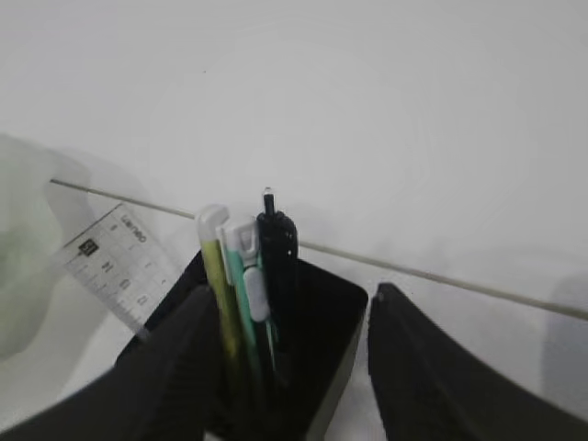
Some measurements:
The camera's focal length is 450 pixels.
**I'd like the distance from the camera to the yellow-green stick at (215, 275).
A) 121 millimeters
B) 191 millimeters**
B

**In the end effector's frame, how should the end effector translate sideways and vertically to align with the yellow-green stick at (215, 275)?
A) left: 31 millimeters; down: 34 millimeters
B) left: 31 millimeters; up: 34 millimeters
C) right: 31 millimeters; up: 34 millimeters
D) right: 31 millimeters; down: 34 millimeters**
A

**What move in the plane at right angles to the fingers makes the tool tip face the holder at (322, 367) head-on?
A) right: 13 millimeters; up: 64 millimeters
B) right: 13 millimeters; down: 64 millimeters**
B

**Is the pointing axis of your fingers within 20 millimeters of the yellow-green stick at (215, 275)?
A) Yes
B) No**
B

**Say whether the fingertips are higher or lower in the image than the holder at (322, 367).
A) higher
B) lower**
A

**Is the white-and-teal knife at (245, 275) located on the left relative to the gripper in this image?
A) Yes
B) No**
A

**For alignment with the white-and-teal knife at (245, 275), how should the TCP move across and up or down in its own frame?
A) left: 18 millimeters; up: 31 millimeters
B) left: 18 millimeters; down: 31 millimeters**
B

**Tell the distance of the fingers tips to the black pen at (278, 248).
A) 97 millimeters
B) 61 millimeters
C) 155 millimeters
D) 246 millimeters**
B

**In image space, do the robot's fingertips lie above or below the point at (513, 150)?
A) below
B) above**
A

